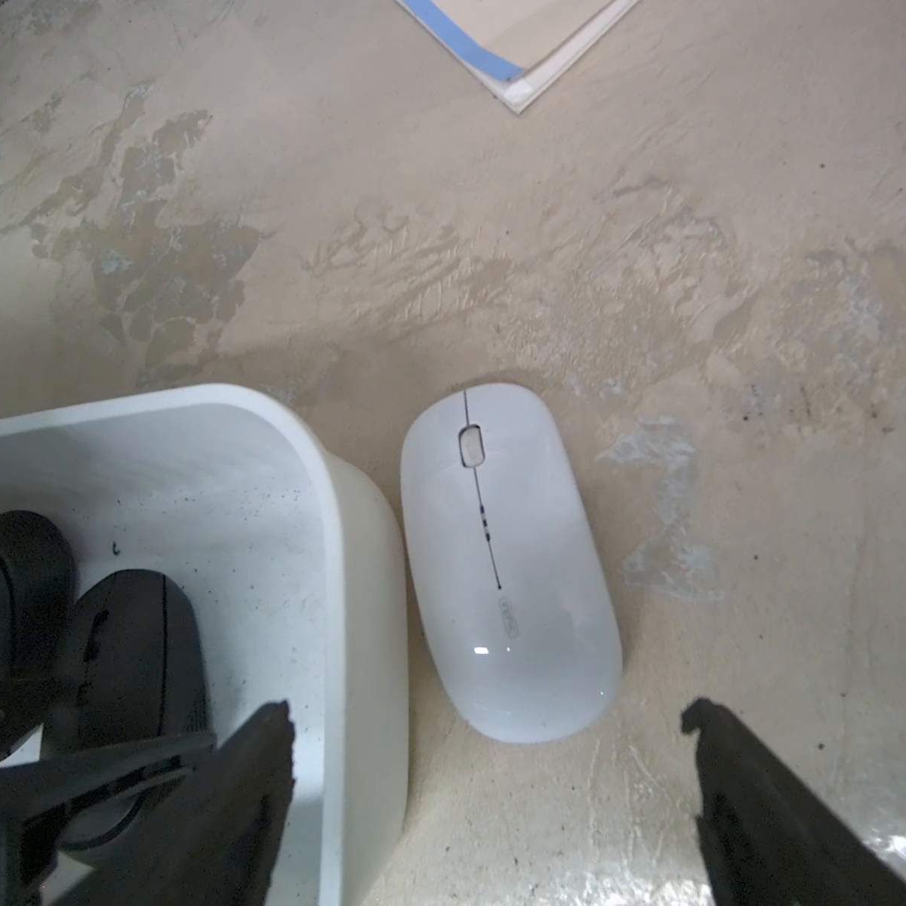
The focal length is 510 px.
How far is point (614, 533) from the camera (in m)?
0.176
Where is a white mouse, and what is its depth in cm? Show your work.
Position in the image: (518, 617)
Edges: (416, 591), (593, 541)
Size in pixels = √((593 - 416)² + (591 - 541)²) = 184 px
Real size ≈ 5.7 cm
Depth = focal length × real size / size in pixels = 510 × 5.7 / 184 = 15.8 cm
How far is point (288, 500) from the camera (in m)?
0.210
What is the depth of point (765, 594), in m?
0.160
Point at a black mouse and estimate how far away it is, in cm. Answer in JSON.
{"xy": [4, 571], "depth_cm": 21.0}
